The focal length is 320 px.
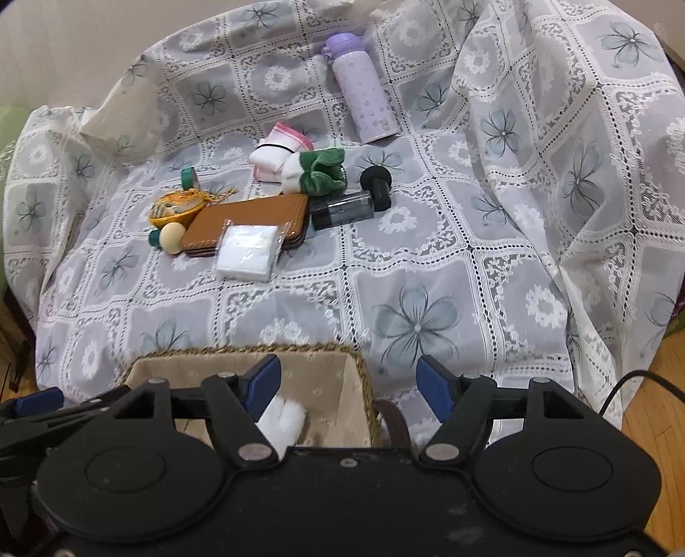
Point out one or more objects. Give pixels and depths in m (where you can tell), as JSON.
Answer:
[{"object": "plastic-wrapped white pack", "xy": [248, 253], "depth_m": 0.291}, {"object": "brown case", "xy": [253, 221]}, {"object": "lined basket", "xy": [364, 377], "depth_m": 0.236}]

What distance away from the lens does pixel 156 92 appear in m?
0.42

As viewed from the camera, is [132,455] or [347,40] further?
[347,40]

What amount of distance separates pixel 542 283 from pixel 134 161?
72.7 cm

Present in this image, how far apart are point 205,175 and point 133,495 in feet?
1.74

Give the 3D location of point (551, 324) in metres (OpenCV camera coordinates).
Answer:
(0.175, 0.035, 0.241)

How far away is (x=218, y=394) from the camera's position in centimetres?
8.1

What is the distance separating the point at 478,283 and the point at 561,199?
12.1 cm

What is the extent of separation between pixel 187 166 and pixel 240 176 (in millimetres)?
164

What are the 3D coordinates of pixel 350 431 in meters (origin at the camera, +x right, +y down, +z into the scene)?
(-0.001, 0.116, 0.235)

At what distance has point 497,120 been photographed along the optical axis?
1.161 feet

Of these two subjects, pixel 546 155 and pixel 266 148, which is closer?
pixel 546 155

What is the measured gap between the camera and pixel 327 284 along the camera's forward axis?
284 mm

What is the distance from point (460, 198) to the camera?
1.100ft

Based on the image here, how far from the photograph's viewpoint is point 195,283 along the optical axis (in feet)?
1.03

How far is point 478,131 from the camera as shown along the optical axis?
1.164ft

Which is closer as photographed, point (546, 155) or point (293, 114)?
point (546, 155)

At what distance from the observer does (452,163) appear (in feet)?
1.31
